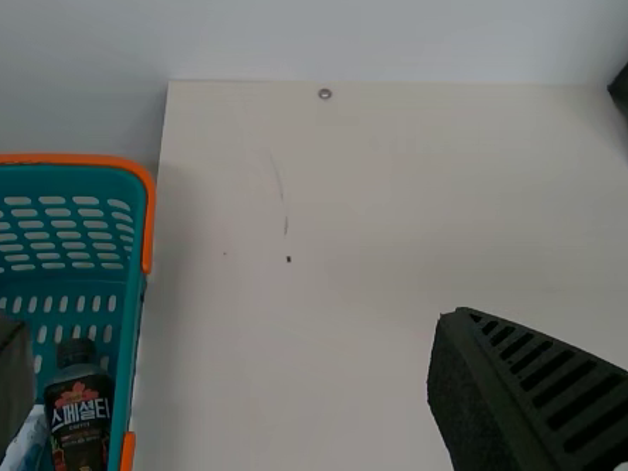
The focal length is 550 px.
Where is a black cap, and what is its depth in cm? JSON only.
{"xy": [74, 351], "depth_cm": 55.6}
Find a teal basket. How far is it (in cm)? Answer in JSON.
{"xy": [38, 238], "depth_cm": 58.6}
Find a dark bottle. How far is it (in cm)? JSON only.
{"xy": [79, 391], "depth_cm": 52.0}
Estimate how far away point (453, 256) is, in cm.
50.5
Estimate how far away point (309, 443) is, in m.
0.430
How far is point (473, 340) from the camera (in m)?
0.101
